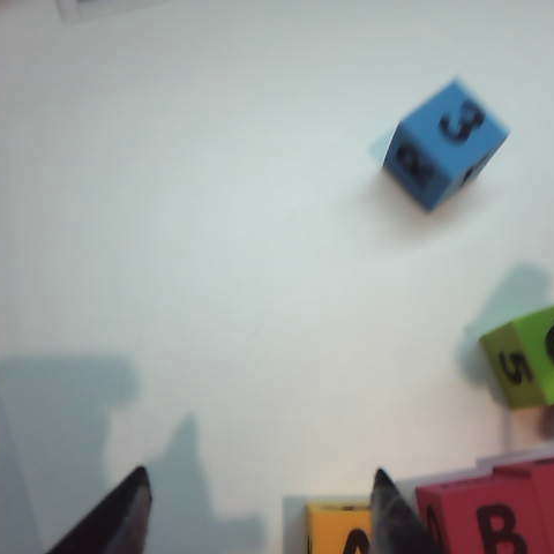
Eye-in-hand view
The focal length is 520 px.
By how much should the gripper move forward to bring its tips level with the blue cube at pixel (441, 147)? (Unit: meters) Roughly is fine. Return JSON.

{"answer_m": 0.26}

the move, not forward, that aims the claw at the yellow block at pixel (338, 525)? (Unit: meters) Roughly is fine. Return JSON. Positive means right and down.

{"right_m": 0.02, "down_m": 0.16}

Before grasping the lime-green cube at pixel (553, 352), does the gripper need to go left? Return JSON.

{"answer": false}

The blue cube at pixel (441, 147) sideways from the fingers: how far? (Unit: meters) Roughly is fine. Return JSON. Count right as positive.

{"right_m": 0.09}

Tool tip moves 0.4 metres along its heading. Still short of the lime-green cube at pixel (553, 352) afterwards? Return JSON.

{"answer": false}

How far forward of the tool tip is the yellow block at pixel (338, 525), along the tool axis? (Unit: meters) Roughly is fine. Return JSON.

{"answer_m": 0.11}

